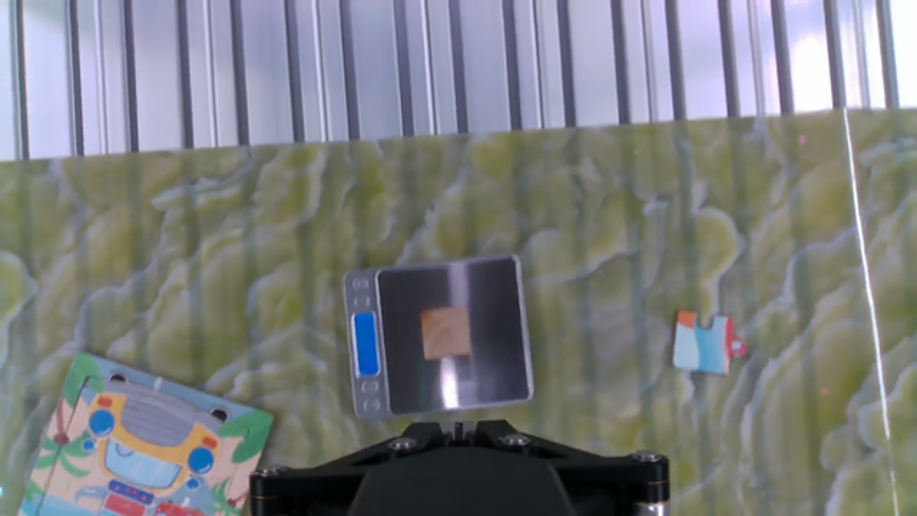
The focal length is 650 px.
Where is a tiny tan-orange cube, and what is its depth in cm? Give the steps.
Pixel: (444, 321)
Endpoints: (443, 309), (448, 356)
Apparent size = sqrt((448 - 443)^2 + (356 - 309)^2) = 47 px
True size ≈ 3.1 cm
Distance = focal length * true size / apparent size = 650 * 3.1 / 47 = 42.9 cm
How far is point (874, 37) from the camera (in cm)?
48.9
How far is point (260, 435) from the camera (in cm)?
46.5
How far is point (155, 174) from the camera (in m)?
0.474
